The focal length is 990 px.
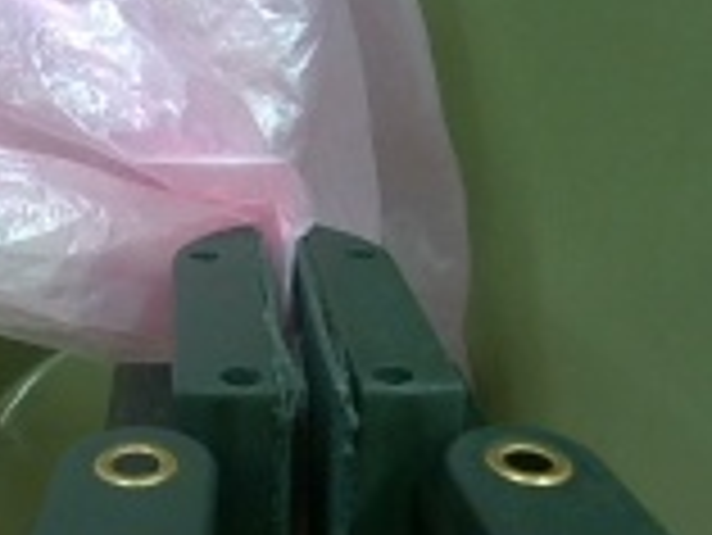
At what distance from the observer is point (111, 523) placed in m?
0.07

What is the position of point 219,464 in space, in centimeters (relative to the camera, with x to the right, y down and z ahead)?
(-1.1, 1.6, 8.0)

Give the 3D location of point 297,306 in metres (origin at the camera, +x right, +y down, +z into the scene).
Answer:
(-0.006, 0.004, 0.103)

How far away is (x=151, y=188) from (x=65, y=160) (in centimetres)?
1.1

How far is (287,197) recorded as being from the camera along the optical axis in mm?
125

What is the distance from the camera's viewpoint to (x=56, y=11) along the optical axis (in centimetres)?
12.3

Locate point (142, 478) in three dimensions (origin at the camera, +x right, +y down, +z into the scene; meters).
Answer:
(-0.016, 0.016, 0.073)

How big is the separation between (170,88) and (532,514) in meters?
0.08

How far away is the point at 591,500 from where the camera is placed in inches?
2.85

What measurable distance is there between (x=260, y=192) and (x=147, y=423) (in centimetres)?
4.4

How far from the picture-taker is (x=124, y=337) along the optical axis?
11.7 centimetres

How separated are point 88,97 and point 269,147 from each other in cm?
2.4

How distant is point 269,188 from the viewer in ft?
0.41

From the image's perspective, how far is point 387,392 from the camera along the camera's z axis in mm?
81

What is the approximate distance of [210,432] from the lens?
79 mm

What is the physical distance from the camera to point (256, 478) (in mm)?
81
